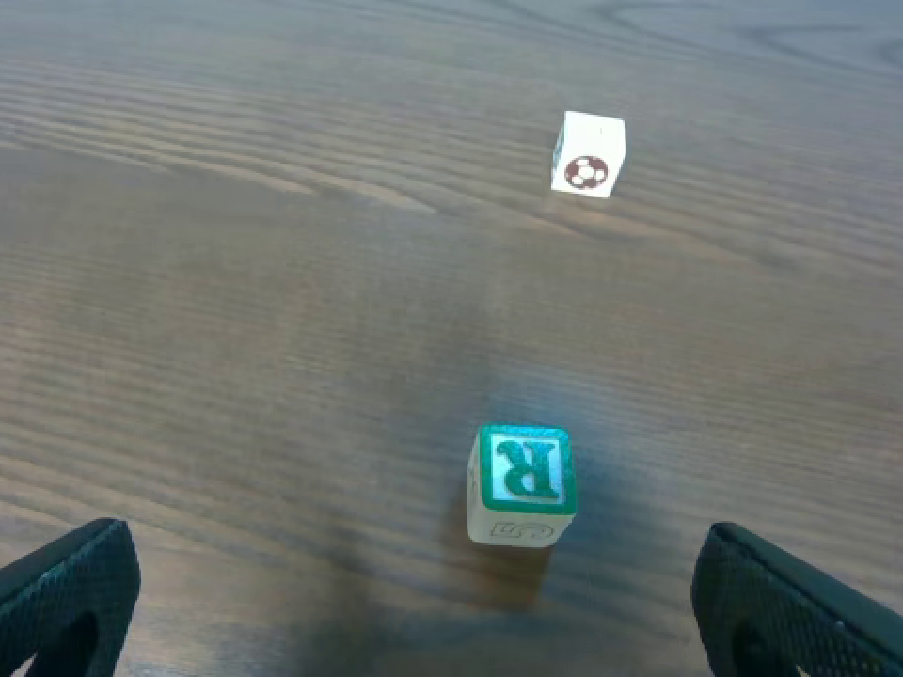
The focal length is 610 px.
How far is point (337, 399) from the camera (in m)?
0.24
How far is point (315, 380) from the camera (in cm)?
24.4
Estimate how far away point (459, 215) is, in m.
0.31
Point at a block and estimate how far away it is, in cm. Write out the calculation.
Location: (522, 482)
Edge pixels: (522, 425), (522, 546)
Apparent size = 546 - 425 = 121 px
Physical size ≈ 4.0 cm
Depth = focal length · physical size / apparent size = 610 · 4.0 / 121 = 20.2 cm
